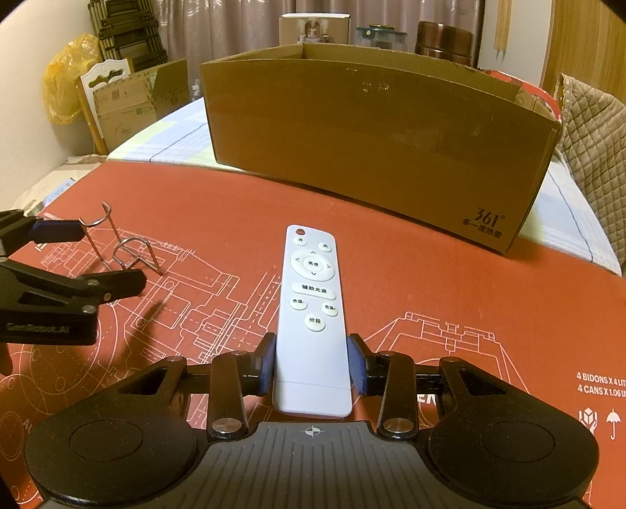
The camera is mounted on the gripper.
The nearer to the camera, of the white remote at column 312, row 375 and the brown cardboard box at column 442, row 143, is the white remote.
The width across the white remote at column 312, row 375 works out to 3.4 centimetres.
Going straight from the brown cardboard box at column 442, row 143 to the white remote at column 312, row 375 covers 18.1 centimetres.
